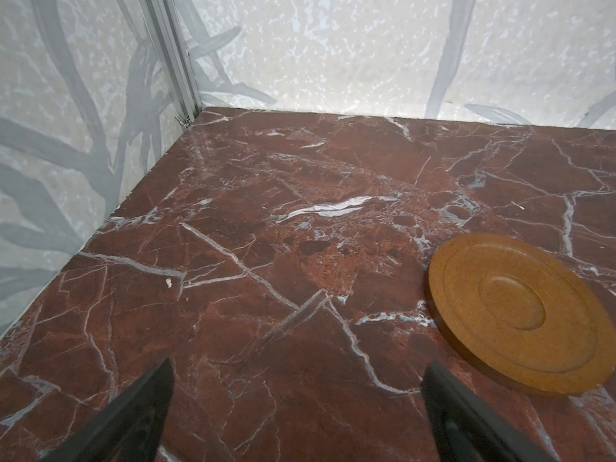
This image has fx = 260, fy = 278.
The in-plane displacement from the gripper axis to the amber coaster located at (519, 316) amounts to 151 millimeters to the right and 39 millimeters down.
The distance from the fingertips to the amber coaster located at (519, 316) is 170 millimeters.
